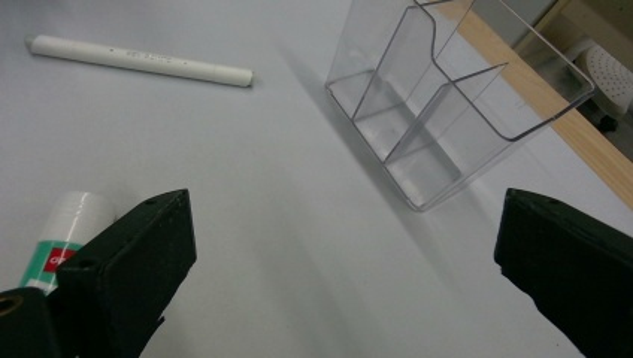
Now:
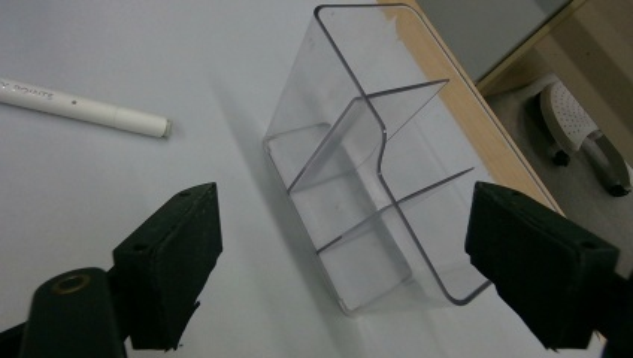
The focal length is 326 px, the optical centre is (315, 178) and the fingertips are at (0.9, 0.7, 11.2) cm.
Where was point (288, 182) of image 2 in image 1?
[351, 113]
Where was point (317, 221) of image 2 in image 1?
[379, 141]
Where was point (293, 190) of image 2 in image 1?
[355, 118]
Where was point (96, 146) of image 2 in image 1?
[202, 96]
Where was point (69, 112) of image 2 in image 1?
[181, 72]
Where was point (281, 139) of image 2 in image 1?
[339, 83]
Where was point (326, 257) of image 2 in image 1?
[391, 167]
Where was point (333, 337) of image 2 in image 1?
[407, 228]
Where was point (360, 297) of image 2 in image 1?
[424, 196]
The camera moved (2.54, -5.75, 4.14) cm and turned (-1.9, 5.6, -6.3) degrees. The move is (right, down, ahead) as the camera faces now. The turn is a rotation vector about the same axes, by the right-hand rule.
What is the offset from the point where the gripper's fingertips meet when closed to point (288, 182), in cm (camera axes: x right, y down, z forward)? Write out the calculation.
Match in image 1: (351, 113)
Lens distortion: small
Corrected for the turn = (351, 113) rotated by (1.9, -5.6, 6.3) degrees = (327, 105)
Disparity in y = 105 - 182 = -77 px
Pixels from centre = 105 - 178 = -73 px
Depth = (focal length · move down - pixels from centre · move ahead) / disparity = (326 · (-5.75) - (-73) · 4.14) / (-77) = (-1874.5 - (-302.22)) / (-77) = -1572.28 / (-77) = 20.4 cm
Right of the camera = (x - centre x) · depth / focal length = (288 - 315) · 20.4 / 326 = -1.7 cm
Down from the camera = (y - centre y) · depth / focal length = (182 - 178) · 20.4 / 326 = 0.3 cm
Offset = (right, down, depth) - fingertips = (-1.7, 0.3, 20.4) - (0.9, 0.7, 11.2) = (-2.6, -0.4, 9.2) cm
Would the fingertips close on that exact spot? no
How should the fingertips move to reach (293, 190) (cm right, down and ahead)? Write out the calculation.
Match in image 1: (355, 118)
Lens distortion: small
Corrected for the turn = (355, 118) rotated by (1.9, -5.6, 6.3) degrees = (330, 110)
Disparity in y = 110 - 190 = -80 px
Pixels from centre = 110 - 178 = -68 px
Depth = (focal length · move down - pixels from centre · move ahead) / disparity = (326 · (-5.75) - (-68) · 4.14) / (-80) = (-1874.5 - (-281.52)) / (-80) = -1592.98 / (-80) = 19.9 cm
Right of the camera = (x - centre x) · depth / focal length = (293 - 315) · 19.9 / 326 = -1.3 cm
Down from the camera = (y - centre y) · depth / focal length = (190 - 178) · 19.9 / 326 = 0.7 cm
Offset = (right, down, depth) - fingertips = (-1.3, 0.7, 19.9) - (0.9, 0.7, 11.2) = (-2.2, 0.0, 8.7) cm
Would the fingertips close on that exact spot? no
